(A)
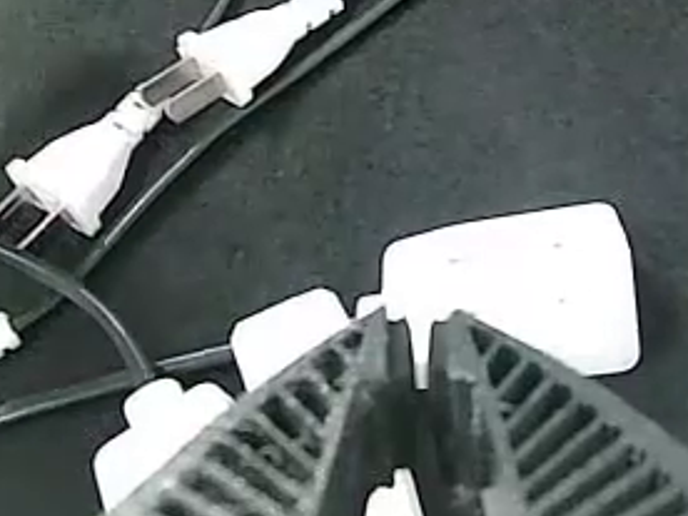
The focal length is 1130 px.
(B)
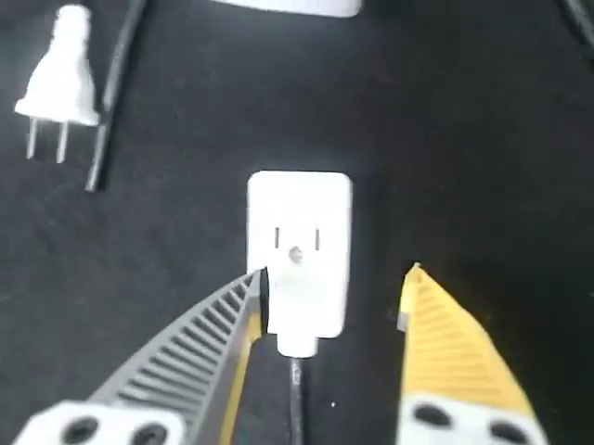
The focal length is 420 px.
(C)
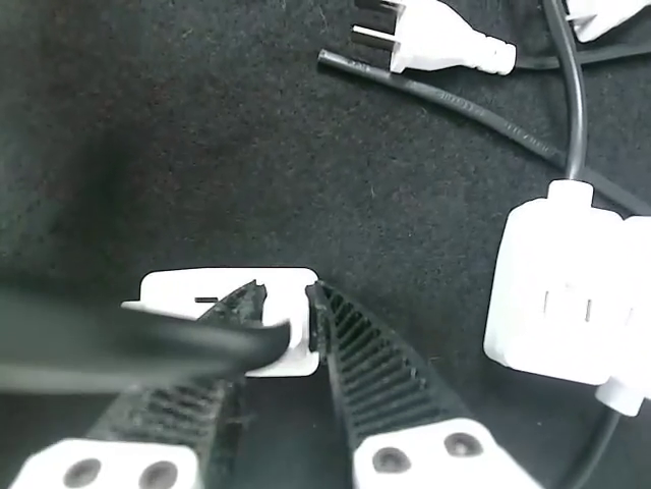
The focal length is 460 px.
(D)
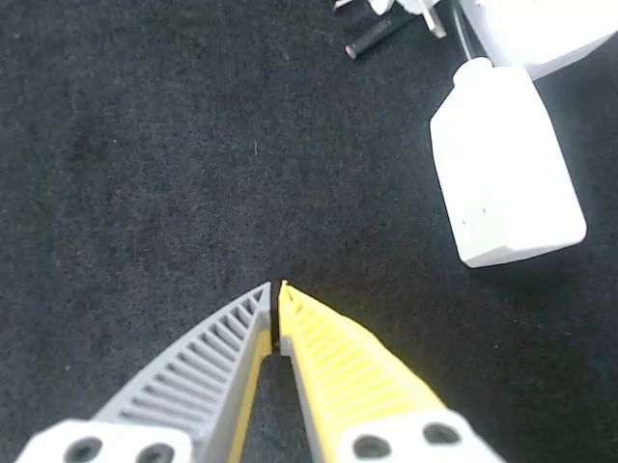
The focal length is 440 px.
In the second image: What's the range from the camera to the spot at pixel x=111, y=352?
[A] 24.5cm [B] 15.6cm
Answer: [B]
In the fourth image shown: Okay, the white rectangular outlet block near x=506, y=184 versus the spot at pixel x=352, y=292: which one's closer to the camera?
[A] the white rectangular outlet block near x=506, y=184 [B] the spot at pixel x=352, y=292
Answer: [A]
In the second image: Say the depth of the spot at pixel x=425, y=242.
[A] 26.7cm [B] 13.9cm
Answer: [B]
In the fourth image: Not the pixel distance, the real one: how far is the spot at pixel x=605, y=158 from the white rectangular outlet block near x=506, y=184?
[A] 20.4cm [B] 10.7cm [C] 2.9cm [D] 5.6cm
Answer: [D]
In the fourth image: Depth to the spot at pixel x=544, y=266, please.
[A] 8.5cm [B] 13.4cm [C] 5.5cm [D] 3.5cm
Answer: [B]
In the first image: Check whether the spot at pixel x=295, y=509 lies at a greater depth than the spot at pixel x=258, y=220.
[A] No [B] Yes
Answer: [A]
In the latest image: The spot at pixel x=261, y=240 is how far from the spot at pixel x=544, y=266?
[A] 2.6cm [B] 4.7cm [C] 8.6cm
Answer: [C]
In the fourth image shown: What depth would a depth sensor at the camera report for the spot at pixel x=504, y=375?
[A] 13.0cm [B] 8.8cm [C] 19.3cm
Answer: [A]
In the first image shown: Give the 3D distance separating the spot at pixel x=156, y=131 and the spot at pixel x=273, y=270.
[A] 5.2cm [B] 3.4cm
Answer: [A]
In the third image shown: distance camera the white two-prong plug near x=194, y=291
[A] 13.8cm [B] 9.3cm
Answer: [A]
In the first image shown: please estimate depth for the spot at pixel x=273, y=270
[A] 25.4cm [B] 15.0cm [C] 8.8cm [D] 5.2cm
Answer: [A]
